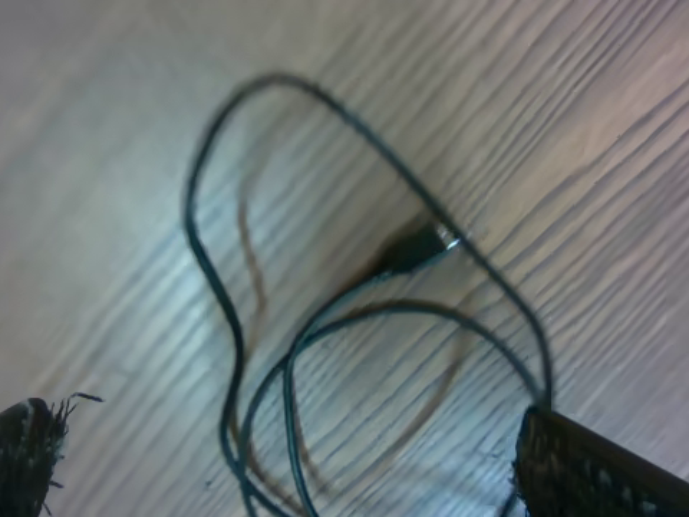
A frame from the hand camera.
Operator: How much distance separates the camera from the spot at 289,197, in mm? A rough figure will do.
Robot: 234
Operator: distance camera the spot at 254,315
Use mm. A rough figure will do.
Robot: 236
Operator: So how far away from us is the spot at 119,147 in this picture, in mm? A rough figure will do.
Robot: 224
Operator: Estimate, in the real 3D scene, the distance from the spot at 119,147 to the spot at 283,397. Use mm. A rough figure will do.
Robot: 153
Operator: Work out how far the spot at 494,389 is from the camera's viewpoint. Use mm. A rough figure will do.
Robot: 251
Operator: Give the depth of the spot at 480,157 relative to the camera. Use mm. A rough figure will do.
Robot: 242
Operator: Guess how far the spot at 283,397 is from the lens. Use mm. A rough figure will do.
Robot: 240
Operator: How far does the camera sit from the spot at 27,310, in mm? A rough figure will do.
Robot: 225
